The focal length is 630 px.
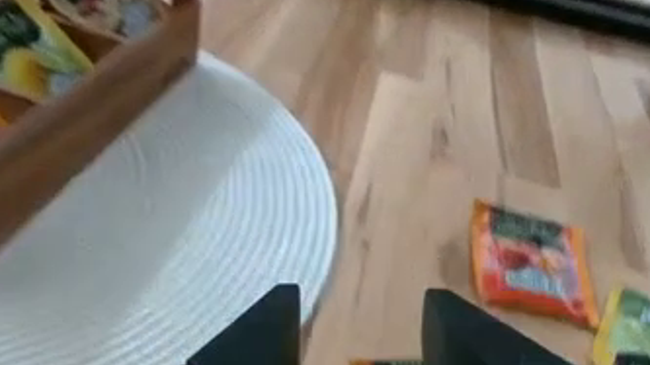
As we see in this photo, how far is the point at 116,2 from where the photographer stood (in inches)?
15.29

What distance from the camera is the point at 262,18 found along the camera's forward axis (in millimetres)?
533

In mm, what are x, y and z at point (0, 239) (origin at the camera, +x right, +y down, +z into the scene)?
(-148, 26, 284)

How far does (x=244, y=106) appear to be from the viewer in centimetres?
41.6

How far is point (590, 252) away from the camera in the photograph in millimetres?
364

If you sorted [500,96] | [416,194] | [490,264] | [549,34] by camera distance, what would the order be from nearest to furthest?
[490,264], [416,194], [500,96], [549,34]

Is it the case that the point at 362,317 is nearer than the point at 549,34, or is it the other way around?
the point at 362,317

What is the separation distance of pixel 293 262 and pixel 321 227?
3.2 centimetres

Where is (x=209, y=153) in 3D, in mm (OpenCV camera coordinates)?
(-67, -17, 370)

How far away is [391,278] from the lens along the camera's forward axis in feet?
1.043

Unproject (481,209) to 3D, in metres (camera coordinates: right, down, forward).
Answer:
(0.091, 0.016, 0.370)

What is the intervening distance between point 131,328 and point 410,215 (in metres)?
0.168

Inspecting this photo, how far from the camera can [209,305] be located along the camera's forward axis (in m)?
0.280

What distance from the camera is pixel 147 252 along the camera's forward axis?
0.980 feet

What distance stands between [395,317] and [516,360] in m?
0.225

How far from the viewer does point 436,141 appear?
0.429 meters

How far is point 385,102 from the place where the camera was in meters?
0.459

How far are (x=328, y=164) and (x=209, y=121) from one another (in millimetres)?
79

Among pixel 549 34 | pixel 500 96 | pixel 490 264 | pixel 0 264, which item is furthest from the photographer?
pixel 549 34

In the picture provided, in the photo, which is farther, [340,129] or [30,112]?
[340,129]

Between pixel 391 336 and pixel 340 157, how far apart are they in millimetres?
139

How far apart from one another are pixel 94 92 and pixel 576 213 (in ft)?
0.953

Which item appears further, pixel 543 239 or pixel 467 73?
pixel 467 73
